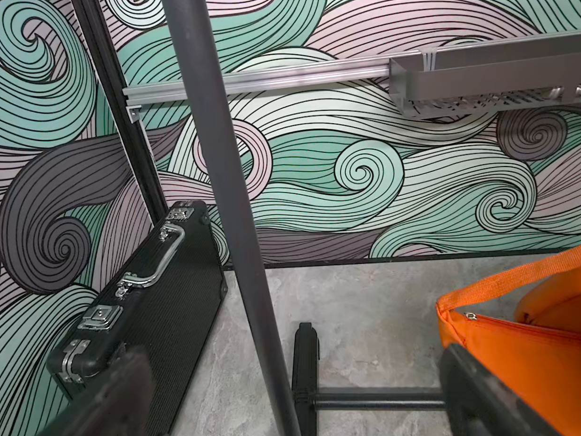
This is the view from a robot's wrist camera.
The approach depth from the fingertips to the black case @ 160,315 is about 23 cm.
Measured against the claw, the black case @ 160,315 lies left.
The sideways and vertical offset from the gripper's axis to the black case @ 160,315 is 17 cm left and 25 cm down.
